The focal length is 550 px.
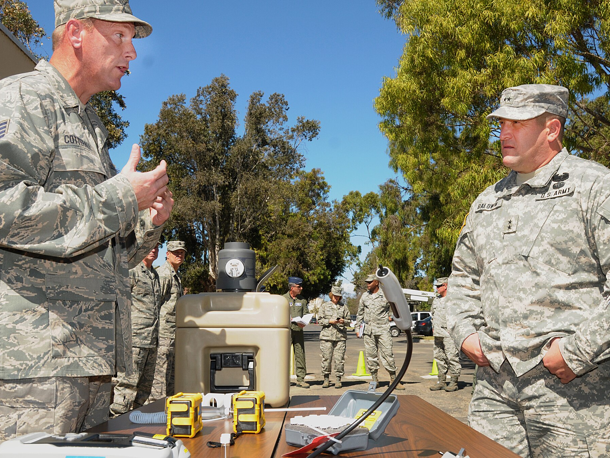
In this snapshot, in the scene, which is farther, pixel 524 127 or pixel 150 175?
pixel 524 127

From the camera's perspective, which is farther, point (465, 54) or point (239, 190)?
point (239, 190)

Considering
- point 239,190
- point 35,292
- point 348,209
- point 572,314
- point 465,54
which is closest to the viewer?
point 35,292

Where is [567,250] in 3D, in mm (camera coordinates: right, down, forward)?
(1060, 88, 2218)

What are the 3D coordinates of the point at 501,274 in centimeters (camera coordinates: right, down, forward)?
(85, 20, 239)

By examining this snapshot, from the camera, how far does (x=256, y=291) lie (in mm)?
2628

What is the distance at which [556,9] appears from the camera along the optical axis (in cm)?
1026

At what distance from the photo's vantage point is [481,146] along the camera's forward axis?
37.3 feet

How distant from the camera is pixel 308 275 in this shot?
32.3 metres

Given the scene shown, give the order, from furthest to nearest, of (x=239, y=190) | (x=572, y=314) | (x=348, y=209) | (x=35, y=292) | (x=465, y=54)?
(x=348, y=209)
(x=239, y=190)
(x=465, y=54)
(x=572, y=314)
(x=35, y=292)

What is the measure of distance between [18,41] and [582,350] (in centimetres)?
530

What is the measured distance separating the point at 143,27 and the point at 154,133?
25305 millimetres

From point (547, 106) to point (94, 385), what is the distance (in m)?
2.13

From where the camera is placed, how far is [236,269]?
8.51 feet

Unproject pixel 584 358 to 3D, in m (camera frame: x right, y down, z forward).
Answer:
(1.02, 0.47, 1.99)

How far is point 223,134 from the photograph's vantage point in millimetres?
26369

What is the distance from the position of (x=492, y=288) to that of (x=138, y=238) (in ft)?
5.01

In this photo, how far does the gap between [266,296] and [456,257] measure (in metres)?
1.00

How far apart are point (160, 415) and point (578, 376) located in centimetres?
159

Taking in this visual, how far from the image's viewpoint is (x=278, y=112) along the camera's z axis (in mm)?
29507

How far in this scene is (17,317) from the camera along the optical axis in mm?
1578

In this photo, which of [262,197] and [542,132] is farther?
[262,197]

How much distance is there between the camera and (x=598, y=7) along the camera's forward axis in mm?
9703
